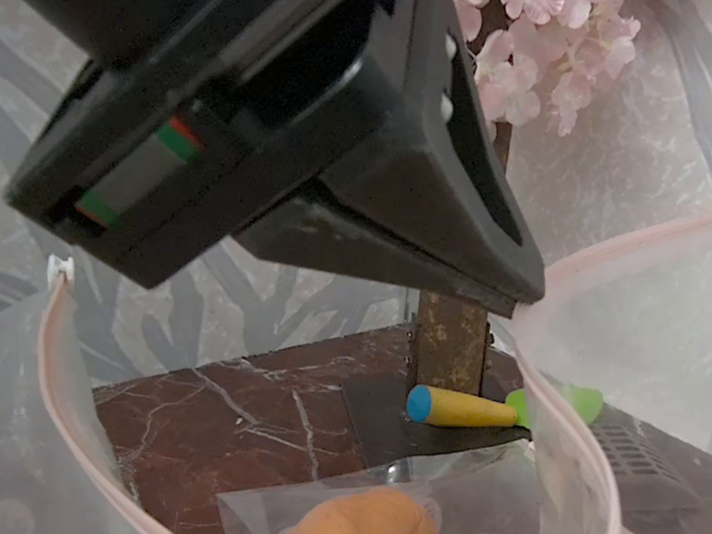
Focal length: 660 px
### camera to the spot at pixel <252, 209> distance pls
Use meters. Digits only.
0.132

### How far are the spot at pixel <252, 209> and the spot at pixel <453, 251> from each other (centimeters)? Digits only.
4.1

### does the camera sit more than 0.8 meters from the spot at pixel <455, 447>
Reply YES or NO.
NO

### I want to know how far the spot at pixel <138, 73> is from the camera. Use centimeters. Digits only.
12.0

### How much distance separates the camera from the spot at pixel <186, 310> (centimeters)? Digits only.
67.2

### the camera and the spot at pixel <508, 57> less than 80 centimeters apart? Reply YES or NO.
YES

